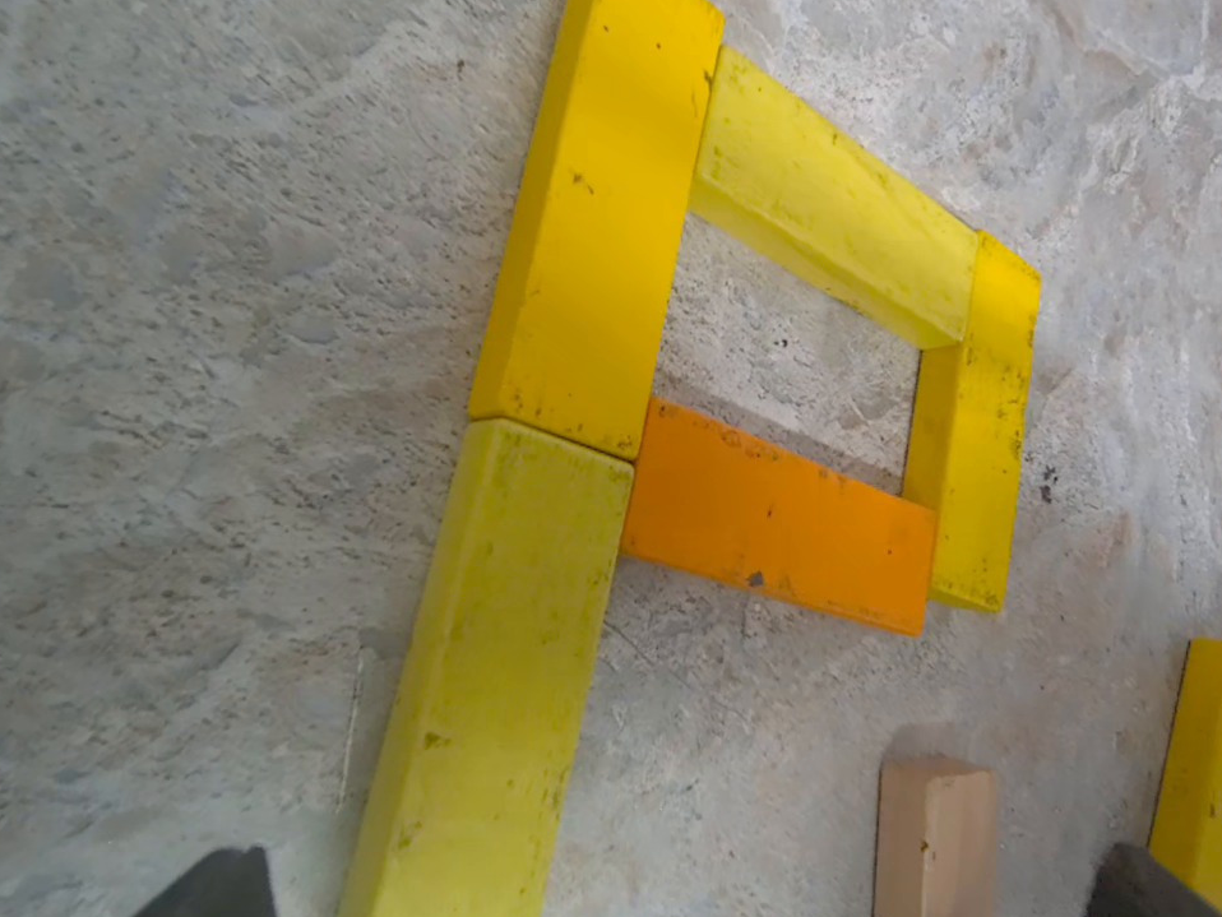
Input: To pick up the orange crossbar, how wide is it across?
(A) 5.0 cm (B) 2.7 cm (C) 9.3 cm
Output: (B) 2.7 cm
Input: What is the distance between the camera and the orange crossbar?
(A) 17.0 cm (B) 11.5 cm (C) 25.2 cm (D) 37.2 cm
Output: (A) 17.0 cm
